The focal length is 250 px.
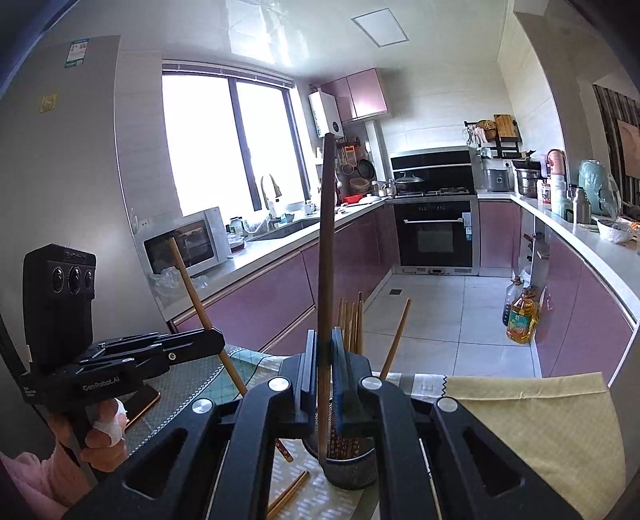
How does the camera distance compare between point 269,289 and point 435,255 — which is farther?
point 435,255

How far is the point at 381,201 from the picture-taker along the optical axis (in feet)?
7.15

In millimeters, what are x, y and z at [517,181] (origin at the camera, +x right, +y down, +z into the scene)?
(1675, -821, 1484)

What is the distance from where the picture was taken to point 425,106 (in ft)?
6.70

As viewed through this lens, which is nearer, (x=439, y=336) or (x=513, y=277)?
(x=439, y=336)

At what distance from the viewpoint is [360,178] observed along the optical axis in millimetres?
2637

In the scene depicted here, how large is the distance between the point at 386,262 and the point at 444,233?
65.3 cm

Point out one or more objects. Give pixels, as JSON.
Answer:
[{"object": "darker brown chopstick", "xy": [326, 256]}, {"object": "pale yellow cloth", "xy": [536, 428]}, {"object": "black mesh holder", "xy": [349, 464]}]

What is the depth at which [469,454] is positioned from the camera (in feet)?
0.14

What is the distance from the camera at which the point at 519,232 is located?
1.50 m

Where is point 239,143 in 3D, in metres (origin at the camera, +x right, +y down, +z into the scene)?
(-0.645, -1.050, 1.645)

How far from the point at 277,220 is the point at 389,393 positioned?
176.2 cm

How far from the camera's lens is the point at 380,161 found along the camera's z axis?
2.54 meters

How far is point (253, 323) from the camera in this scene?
974mm

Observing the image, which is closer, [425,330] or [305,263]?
[305,263]

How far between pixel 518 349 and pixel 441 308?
2.434 ft

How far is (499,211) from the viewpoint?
167.8 cm

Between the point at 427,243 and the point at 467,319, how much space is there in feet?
3.03
